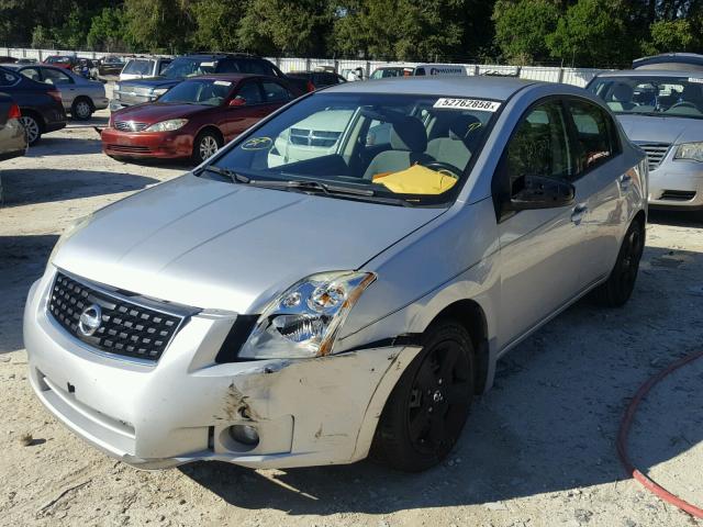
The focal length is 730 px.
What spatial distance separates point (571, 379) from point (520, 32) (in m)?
38.8

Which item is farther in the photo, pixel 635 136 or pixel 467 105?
pixel 635 136

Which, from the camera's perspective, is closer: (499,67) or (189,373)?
(189,373)

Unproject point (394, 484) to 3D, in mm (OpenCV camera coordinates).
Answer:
(192, 981, 3229)

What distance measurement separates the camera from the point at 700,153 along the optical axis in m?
8.14

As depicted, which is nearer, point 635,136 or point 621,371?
point 621,371

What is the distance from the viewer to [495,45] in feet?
148

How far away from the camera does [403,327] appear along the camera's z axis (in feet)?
9.50

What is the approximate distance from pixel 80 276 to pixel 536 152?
8.34 feet

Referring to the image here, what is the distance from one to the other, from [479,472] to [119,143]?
398 inches

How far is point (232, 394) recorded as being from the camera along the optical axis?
260cm

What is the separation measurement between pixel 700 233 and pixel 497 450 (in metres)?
5.75

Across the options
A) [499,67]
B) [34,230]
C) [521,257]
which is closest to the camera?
[521,257]

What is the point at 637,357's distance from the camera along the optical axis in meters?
4.73

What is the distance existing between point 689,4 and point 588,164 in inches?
1637

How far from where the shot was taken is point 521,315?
3.89 metres

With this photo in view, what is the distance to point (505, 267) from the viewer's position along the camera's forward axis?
142 inches

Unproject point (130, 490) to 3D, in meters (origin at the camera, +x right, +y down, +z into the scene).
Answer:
(-0.95, 0.98, 3.14)

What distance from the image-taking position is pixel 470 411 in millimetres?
3873

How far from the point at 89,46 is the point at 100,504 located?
7177 centimetres

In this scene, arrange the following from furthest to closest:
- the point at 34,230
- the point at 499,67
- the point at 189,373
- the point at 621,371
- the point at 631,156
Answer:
the point at 499,67
the point at 34,230
the point at 631,156
the point at 621,371
the point at 189,373

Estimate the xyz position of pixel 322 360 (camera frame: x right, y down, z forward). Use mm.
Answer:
(-107, 357, 2676)

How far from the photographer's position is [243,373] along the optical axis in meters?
2.60
